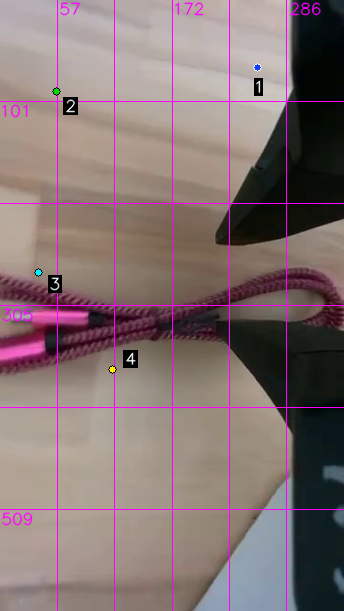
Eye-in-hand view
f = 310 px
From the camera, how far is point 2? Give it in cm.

about 11.1 cm

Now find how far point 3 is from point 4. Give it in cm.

about 4.3 cm

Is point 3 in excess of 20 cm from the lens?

no

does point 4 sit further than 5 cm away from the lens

yes

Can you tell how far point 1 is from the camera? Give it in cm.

about 12.5 cm

